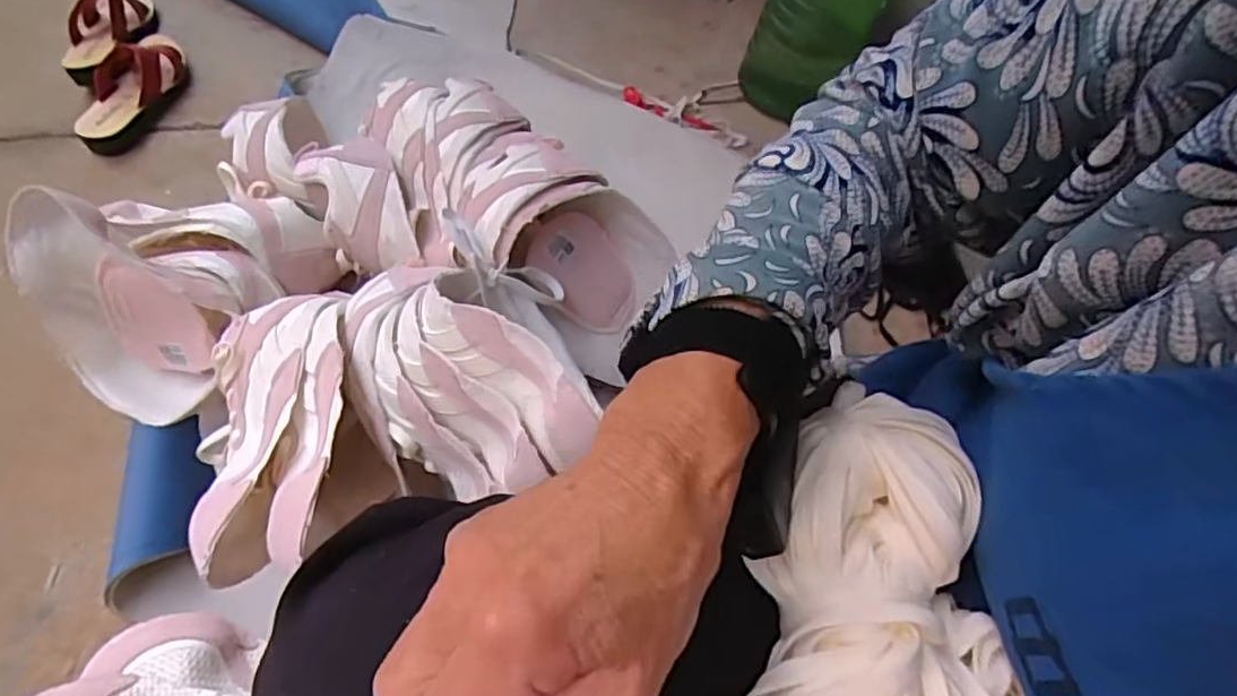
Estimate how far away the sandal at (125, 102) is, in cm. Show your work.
Edge pixels: (175, 41), (84, 143)
Real span ≈ 20.1 cm
Span in pixels = sqrt((175 - 84)^2 + (143 - 41)^2) = 137 px
Focal length ≈ 700 px
Depth = focal length * real span / span in pixels = 700 * 20.1 / 137 = 102.7 cm
